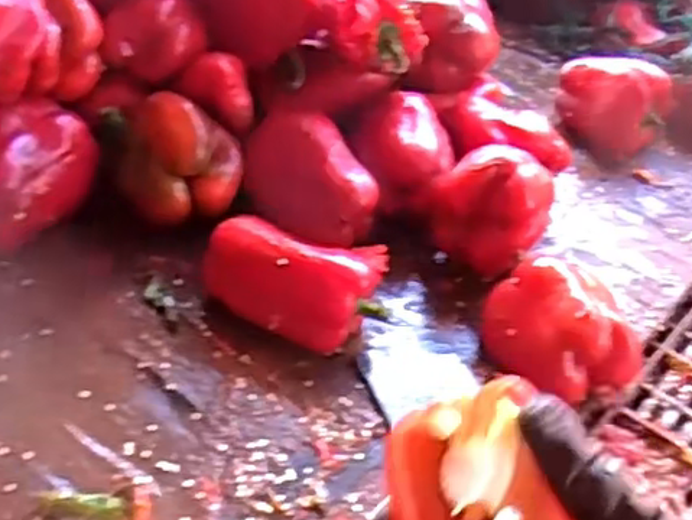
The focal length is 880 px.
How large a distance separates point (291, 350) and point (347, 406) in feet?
0.21

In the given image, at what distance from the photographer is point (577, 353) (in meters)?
0.60

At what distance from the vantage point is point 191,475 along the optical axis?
0.54m

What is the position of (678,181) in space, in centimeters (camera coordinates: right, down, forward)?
(32.4, -7.7, 84.2)

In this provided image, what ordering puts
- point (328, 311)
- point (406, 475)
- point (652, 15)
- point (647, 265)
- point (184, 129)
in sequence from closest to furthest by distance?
point (406, 475), point (328, 311), point (184, 129), point (647, 265), point (652, 15)

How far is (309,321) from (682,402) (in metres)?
0.29

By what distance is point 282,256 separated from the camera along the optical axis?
0.61 meters

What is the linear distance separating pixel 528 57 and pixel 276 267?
522 mm

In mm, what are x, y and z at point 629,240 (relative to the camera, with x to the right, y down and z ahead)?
(247, -17, 760)

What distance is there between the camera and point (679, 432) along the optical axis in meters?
0.64

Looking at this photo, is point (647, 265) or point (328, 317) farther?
point (647, 265)

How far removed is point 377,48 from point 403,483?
44.1cm

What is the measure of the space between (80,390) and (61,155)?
0.657 feet

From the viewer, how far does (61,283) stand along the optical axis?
65.4cm

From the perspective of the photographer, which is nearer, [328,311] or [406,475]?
[406,475]

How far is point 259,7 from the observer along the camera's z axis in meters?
0.71

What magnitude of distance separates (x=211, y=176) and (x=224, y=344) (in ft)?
0.47

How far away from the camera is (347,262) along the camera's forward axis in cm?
60.6

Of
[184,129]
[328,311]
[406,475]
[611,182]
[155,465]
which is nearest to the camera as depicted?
[406,475]

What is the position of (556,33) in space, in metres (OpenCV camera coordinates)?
(0.253, -0.271, 1.032)

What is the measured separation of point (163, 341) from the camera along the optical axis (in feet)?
2.04

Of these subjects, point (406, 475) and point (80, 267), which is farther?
point (80, 267)

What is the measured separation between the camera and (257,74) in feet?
2.46
